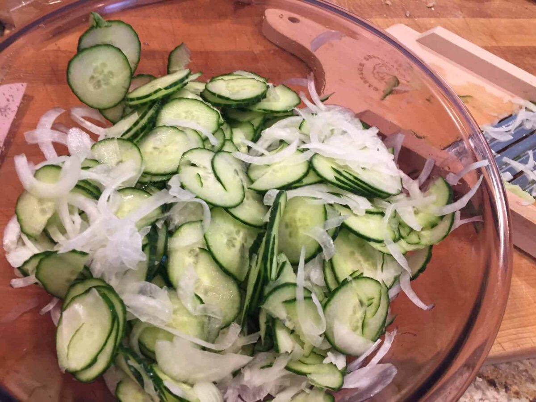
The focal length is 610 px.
Question: What does the thinly sliced cucumber @ (83, 329) measure lengthwise?
Answer: Around 5.0 cm.

Question: What's the depth of the thinly sliced cucumber @ (83, 329) in this frame?
Answer: Around 36.2 cm.

